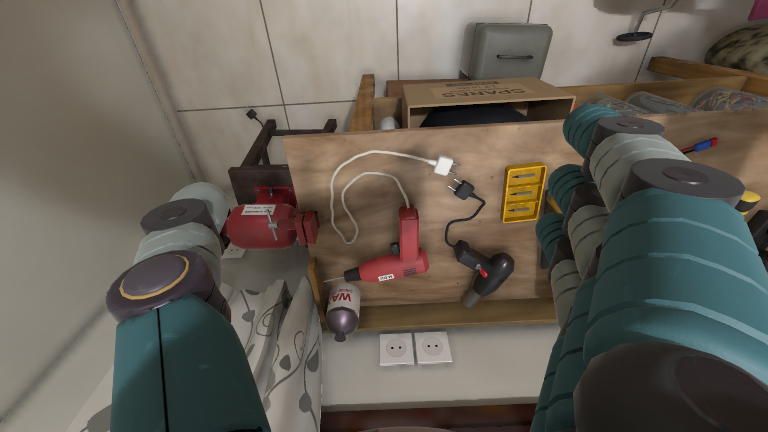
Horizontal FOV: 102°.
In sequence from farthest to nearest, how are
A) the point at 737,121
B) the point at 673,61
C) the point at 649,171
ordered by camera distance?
the point at 673,61
the point at 737,121
the point at 649,171

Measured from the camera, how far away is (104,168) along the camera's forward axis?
96.7cm

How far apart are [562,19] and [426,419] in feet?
4.479

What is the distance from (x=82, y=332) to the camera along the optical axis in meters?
0.871

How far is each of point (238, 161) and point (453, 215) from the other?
1.140m

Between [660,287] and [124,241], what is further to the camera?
[124,241]

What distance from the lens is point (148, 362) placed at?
90 mm

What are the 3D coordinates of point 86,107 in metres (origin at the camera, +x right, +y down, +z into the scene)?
(-0.877, -0.320, 0.918)

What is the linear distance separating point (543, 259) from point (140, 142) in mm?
1357

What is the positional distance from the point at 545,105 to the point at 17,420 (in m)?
1.449

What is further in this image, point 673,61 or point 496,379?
point 673,61

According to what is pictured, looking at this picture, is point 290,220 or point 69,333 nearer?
point 290,220

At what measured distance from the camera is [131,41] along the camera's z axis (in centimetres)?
109.7

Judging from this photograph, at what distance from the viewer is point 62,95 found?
85.2cm

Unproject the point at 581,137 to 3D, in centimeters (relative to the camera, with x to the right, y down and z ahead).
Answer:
(10.2, -4.1, 16.1)

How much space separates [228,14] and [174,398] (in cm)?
138.8

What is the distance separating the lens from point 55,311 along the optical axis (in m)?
0.806

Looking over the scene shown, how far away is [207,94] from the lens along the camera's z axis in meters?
1.271

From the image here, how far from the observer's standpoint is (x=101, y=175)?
3.134 feet

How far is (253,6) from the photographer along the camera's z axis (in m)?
1.107

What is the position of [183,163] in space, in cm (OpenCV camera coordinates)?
(-86.4, -22.6, 134.3)

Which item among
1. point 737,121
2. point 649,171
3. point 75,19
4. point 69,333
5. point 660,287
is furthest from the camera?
point 75,19

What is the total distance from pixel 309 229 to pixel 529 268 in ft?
1.801
